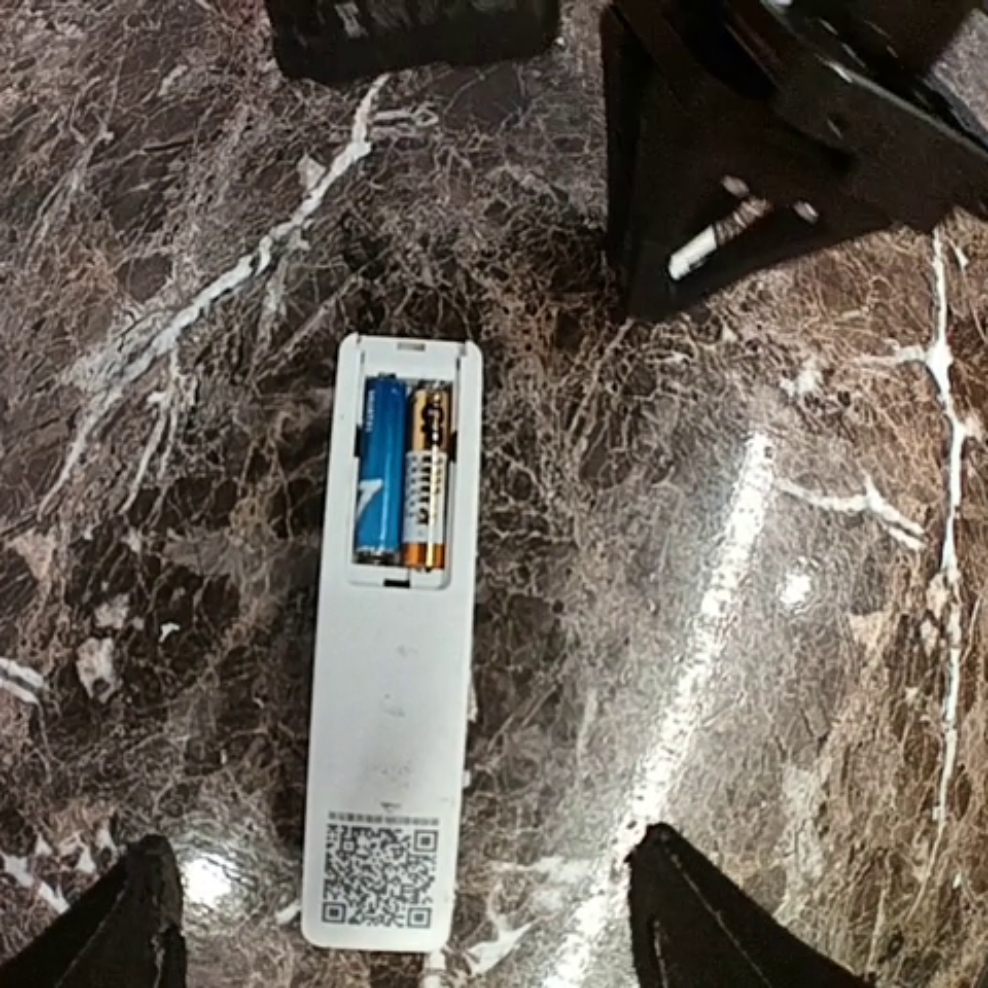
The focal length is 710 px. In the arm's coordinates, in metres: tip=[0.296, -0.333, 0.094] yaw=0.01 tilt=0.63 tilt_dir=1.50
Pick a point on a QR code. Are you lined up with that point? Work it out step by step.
QR code: at (379, 865)
Spot straight below the gripper: (392, 792)
Gap right in the picture: about -0.003 m
Gap up in the picture: about -0.018 m
Picture right, in the arm's axes = (cos(yaw), sin(yaw)) = (cos(0.01), sin(0.01)) = (1.000, 0.010)
Picture up, in the arm's axes = (-sin(yaw), cos(yaw)) = (-0.010, 1.000)
Move = gap right * picture right + gap up * picture up = -0.003 * (1.000, 0.010) + (-0.018) * (-0.010, 1.000) = (-0.003, -0.018) m
Goal = tip + move = (0.296, -0.333) + (-0.003, -0.018) = (0.293, -0.351) m
Distance to move = sqrt((-0.003)^2 + (-0.018)^2) = 0.018 m
Lined up (within 0.02 m)? 0.018 < 0.02, so yes
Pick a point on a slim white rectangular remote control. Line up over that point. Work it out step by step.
Slim white rectangular remote control: at (390, 725)
Spot straight below the gripper: (392, 792)
Gap right in the picture: about -0.001 m
Gap up in the picture: about 0.016 m
Picture right, in the arm's axes = (cos(yaw), sin(yaw)) = (cos(0.01), sin(0.01)) = (1.000, 0.010)
Picture up, in the arm's axes = (-sin(yaw), cos(yaw)) = (-0.010, 1.000)
Move = gap right * picture right + gap up * picture up = -0.001 * (1.000, 0.010) + 0.016 * (-0.010, 1.000) = (-0.001, 0.016) m
Goal = tip + move = (0.296, -0.333) + (-0.001, 0.016) = (0.295, -0.317) m
Distance to move = sqrt((-0.001)^2 + 0.016^2) = 0.016 m
Already lined up (within 0.02 m)? 0.016 < 0.02, so yes
